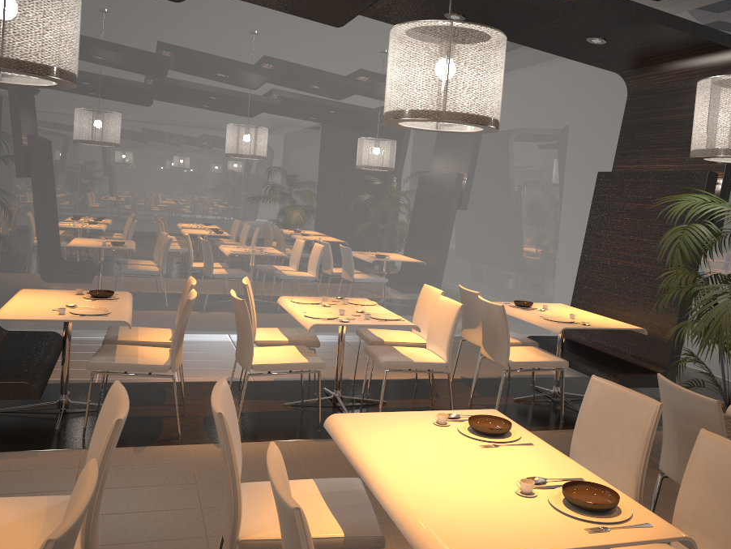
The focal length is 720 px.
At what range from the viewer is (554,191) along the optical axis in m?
8.37

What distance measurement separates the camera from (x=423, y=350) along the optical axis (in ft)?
17.7

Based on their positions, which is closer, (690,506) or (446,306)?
(690,506)

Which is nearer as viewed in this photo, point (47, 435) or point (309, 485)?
point (309, 485)

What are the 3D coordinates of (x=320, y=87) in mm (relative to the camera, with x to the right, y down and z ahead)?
(-469, -1944, 7386)

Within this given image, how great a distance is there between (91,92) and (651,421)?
5.87 meters

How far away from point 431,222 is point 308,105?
1866mm

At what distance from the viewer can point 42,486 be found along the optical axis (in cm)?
375

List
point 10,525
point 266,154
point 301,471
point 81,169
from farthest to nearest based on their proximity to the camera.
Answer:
point 266,154, point 81,169, point 301,471, point 10,525

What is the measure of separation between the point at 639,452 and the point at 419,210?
17.3 ft

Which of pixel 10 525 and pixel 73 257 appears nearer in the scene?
pixel 10 525

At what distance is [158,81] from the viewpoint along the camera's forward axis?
6.91 metres

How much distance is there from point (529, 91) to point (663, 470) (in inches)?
222

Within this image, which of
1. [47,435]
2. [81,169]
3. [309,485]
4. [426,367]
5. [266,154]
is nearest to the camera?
[309,485]

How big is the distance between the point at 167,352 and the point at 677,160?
4332mm

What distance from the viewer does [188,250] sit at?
23.7ft

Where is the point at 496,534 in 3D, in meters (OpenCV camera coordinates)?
(0.35, 0.69, 1.94)

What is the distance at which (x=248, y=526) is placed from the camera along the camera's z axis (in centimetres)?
246

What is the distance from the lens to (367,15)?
228 inches

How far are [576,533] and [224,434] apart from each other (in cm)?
110

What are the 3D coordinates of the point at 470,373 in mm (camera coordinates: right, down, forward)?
(983, 922, 6746)

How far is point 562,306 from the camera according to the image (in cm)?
644

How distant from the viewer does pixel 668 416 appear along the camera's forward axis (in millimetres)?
3296
